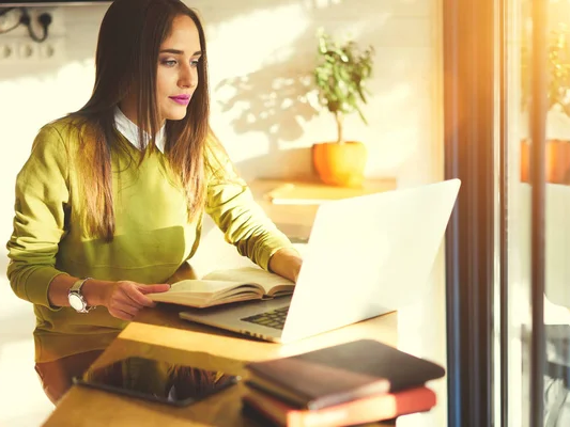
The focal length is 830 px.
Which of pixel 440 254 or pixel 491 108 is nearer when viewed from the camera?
pixel 491 108

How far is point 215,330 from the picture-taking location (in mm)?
1266

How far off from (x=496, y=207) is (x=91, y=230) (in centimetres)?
94

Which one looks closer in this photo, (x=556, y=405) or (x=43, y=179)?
(x=556, y=405)

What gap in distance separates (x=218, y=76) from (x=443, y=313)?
1.12 meters

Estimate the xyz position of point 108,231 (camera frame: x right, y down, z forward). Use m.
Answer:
(-0.37, 0.04, 1.71)

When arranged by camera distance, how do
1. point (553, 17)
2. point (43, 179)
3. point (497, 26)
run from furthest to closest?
point (497, 26)
point (43, 179)
point (553, 17)

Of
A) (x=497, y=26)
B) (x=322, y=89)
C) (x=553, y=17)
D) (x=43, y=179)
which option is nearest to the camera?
(x=553, y=17)

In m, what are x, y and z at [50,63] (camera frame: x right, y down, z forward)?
(-0.82, -0.52, 2.88)

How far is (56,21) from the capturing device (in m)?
2.85

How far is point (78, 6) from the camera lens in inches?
112

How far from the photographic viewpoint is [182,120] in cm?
187

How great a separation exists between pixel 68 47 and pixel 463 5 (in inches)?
53.7

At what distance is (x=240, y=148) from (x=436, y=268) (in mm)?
788

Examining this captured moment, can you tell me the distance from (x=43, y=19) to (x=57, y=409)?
7.08 feet

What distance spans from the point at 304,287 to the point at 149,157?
2.53 feet

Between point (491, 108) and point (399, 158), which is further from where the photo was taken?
point (399, 158)

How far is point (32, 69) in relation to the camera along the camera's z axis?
9.50 feet

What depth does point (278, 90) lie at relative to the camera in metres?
2.80

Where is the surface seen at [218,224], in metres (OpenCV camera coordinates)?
(-0.15, 0.03, 1.89)

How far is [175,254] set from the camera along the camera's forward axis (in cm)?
181

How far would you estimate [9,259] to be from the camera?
9.75 feet

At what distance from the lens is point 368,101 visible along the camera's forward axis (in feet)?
9.15
